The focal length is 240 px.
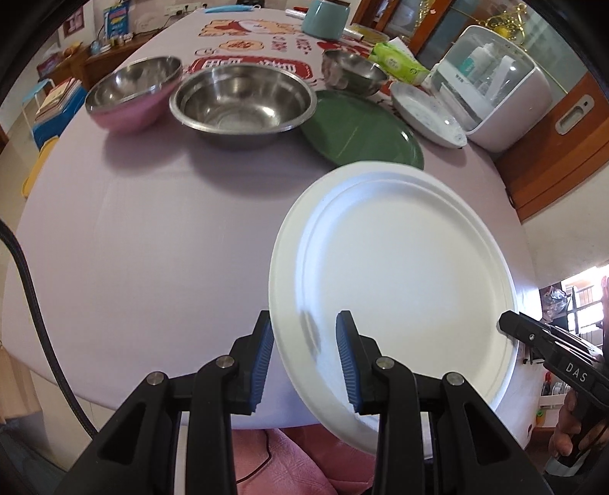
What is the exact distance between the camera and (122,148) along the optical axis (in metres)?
0.193

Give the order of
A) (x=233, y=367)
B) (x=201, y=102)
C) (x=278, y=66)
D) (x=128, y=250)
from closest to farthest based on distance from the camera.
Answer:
(x=233, y=367), (x=128, y=250), (x=201, y=102), (x=278, y=66)

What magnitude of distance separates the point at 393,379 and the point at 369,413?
15 mm

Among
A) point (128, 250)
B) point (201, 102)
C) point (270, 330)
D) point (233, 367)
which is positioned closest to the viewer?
point (233, 367)

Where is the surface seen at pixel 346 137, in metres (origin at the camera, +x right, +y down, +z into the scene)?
(0.051, -0.135, 0.266)

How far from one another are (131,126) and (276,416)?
1.005 feet

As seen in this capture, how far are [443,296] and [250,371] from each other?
0.152m

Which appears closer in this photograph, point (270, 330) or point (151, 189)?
point (270, 330)

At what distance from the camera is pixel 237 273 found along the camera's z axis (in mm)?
179

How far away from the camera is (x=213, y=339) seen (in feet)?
0.510

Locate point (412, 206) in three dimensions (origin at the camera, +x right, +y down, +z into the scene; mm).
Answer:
(91, -36, 182)

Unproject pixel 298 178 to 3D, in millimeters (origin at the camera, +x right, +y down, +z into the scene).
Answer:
(-6, -69, 229)

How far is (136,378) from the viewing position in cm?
12.5

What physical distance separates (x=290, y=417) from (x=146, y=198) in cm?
22.6

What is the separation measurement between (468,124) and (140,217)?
61.1 cm

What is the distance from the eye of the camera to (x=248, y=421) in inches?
5.36

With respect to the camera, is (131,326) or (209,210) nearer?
(131,326)

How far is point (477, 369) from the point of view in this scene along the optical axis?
13.9cm

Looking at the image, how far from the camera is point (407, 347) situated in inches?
5.31

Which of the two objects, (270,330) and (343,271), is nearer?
(270,330)

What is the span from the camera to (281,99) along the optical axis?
9.63 inches

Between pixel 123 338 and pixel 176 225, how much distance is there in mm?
105

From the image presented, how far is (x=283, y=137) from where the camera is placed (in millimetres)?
246
